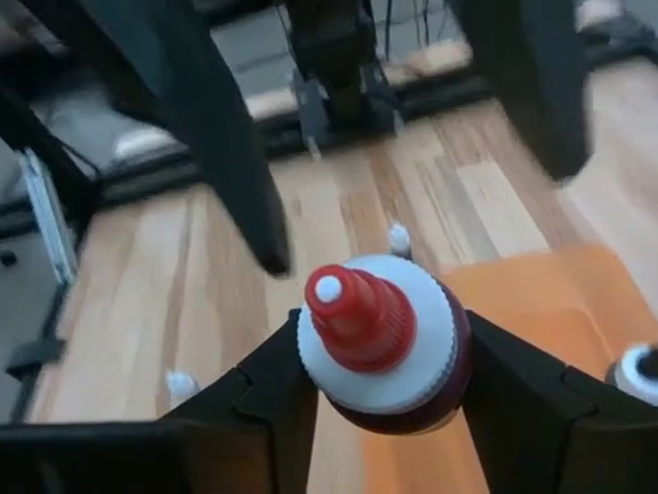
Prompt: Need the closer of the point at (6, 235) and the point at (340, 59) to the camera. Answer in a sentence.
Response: The nearer to the camera, of the point at (6, 235) and the point at (340, 59), is the point at (340, 59).

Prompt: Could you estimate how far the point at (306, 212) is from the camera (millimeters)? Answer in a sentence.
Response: The image puts the point at (306, 212) at a depth of 494 millimetres.

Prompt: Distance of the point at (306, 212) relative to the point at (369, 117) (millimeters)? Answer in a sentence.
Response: Measured point to point, the point at (369, 117) and the point at (306, 212) are 151 millimetres apart.

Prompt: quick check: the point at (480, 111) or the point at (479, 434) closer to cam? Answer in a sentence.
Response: In the comparison between the point at (480, 111) and the point at (479, 434), the closer to the camera is the point at (479, 434).

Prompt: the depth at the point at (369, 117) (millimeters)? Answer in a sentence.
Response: Relative to the camera, the point at (369, 117) sits at a depth of 546 millimetres.

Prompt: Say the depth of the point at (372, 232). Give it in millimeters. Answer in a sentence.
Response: The estimated depth of the point at (372, 232) from the camera is 449 millimetres.

